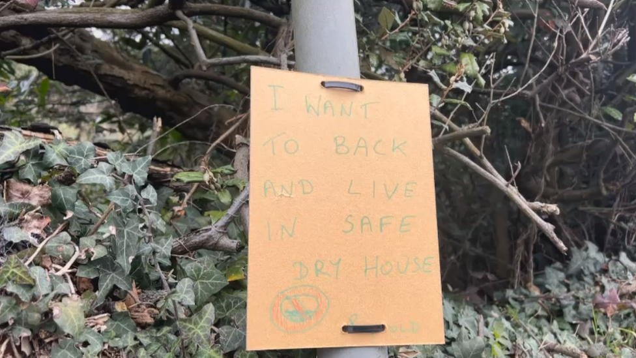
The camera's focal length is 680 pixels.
End to end, the handwritten paper sign seen at (341, 213) spans about 29.0 centimeters.
In reality, the handwritten paper sign seen at (341, 213) is 19.9 centimeters wide.
A grasp on the black cable tie seen at (342, 85) requires a jaw opening of about 0.8 centimeters.
The bare twig seen at (510, 195) and the black cable tie seen at (342, 85) are 41.0 centimeters apart.
